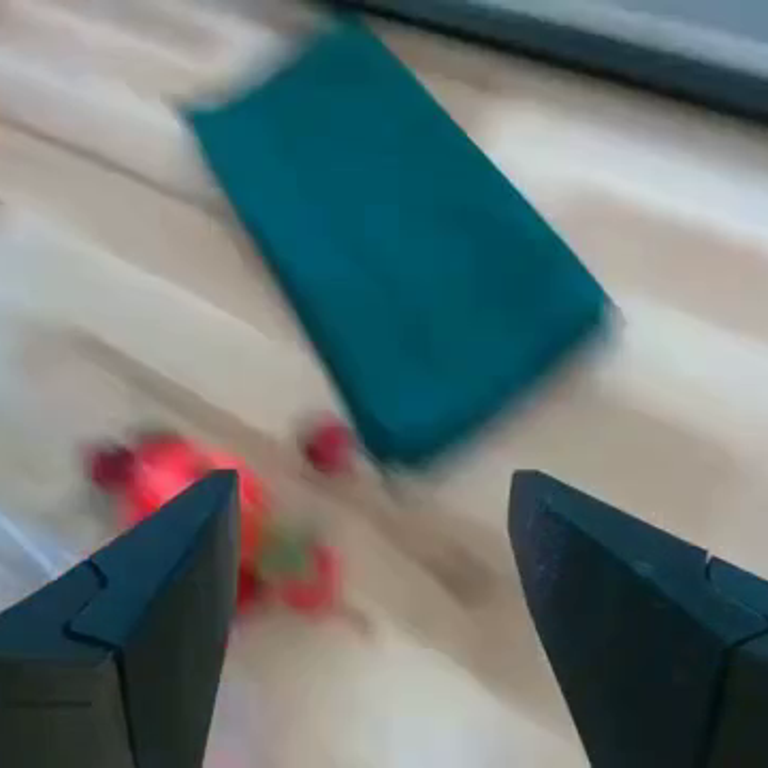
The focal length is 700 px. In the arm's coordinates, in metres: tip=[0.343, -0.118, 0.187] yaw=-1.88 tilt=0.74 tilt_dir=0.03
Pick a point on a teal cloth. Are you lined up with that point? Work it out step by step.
Teal cloth: at (446, 299)
Going straight down, the gripper lands at: (492, 577)
Error right in the picture ≈ -0.011 m
Error up in the picture ≈ 0.120 m
Picture right, in the arm's axes = (cos(yaw), sin(yaw)) = (cos(-1.88), sin(-1.88)) = (-0.304, -0.953)
Picture up, in the arm's axes = (-sin(yaw), cos(yaw)) = (0.953, -0.304)
Move = error right × picture right + error up × picture up = -0.011 × (-0.304, -0.953) + 0.120 × (0.953, -0.304) = (0.118, -0.026) m
Goal = tip + move = (0.343, -0.118) + (0.118, -0.026) = (0.461, -0.144) m
Distance to move = √(0.118² + (-0.026)²) = 0.121 m
Lined up (within 0.02 m)? 0.121 ≥ 0.02, so no
